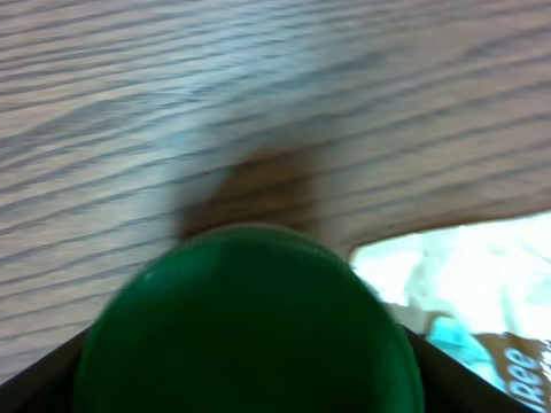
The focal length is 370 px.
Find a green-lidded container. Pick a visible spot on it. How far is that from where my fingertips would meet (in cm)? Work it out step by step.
Where the fingertips would meet: at (253, 341), depth ≈ 9.5 cm
Green-lidded container: at (248, 328), depth ≈ 6.7 cm
Ahead = object depth - fingertip depth = 6.7 - 9.5 = -2.8 cm
Right of the fingertips ≈ -0.1 cm
Down from the fingertips ≈ -1.3 cm
Straight-line distance = √(ahead² + right² + down²) = √((-2.8)² + (-0.1)² + (-1.3)²) = 3.1 cm
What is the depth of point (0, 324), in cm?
16.1
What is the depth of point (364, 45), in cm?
13.9
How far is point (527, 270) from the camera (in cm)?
14.1
